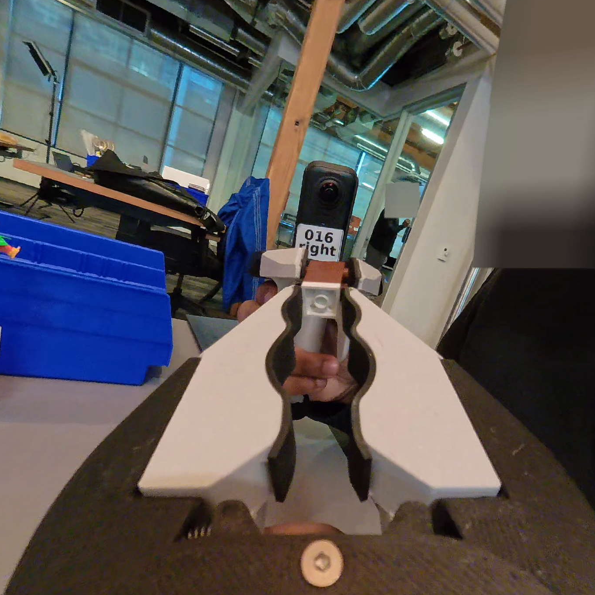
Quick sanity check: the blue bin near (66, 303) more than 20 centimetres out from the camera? Yes
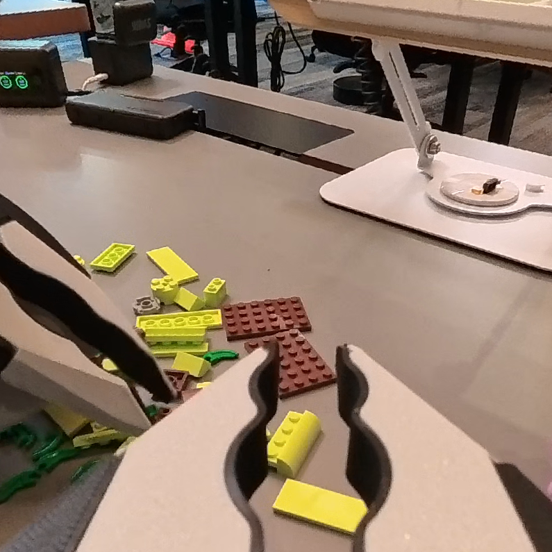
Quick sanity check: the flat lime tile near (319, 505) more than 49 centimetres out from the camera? No
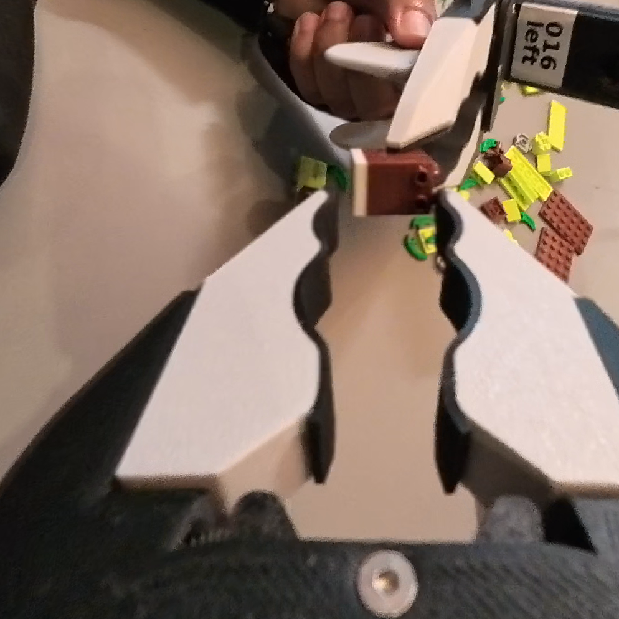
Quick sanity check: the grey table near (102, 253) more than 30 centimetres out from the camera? No
